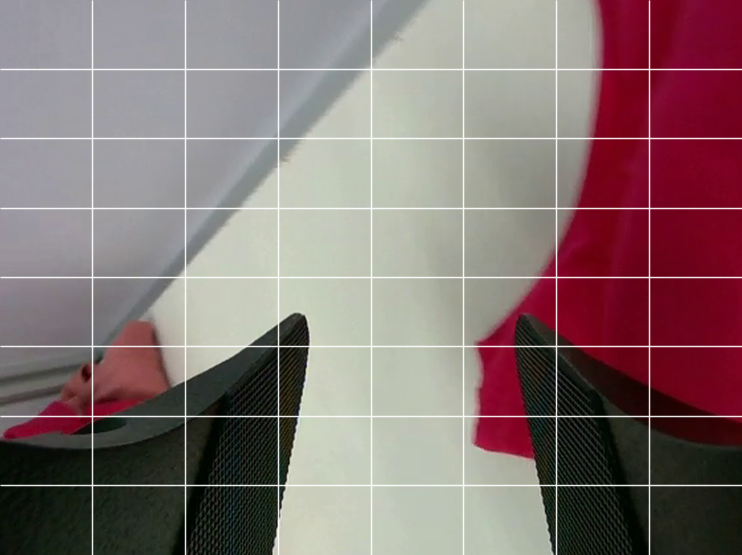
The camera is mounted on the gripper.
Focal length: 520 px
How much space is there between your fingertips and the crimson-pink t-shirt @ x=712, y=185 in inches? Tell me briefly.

Approximately 3.8 inches.

